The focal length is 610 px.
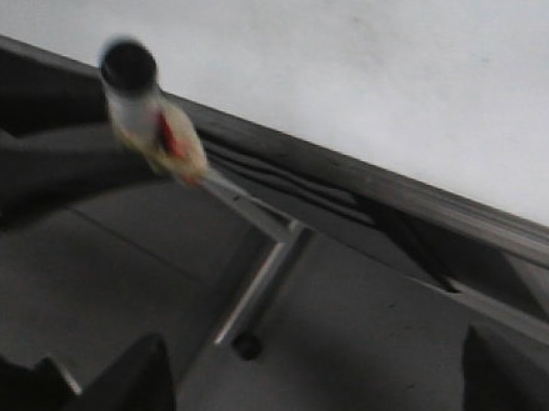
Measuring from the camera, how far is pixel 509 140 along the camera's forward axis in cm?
26.5

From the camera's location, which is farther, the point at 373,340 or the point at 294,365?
the point at 294,365

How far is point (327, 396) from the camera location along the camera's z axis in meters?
1.307

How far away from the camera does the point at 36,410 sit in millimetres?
531

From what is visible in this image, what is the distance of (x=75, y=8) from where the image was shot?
55.8 centimetres

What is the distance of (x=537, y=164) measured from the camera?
10.19 inches

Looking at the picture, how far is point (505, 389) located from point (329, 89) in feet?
0.904

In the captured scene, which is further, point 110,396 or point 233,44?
point 233,44

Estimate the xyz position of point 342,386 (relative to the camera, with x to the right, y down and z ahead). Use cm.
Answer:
(14.4, 38.6, 129.7)

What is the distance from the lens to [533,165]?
0.261 meters

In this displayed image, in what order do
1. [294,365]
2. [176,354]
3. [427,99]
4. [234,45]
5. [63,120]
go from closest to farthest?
[63,120] → [427,99] → [234,45] → [294,365] → [176,354]

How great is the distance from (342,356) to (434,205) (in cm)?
107.4

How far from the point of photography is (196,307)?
1.470 metres

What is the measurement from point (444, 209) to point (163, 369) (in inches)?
8.89

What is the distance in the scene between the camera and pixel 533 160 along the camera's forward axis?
0.852ft

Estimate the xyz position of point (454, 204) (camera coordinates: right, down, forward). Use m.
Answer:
(0.090, -0.001, 0.302)

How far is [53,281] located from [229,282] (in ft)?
1.377

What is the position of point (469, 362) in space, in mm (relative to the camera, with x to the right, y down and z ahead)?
(34, 28, 105)

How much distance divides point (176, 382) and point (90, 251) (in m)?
0.461

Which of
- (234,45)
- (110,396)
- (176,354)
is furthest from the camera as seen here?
(176,354)

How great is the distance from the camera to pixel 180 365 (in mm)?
1512

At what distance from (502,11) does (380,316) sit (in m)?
1.129

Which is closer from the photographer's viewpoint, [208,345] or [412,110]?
[412,110]
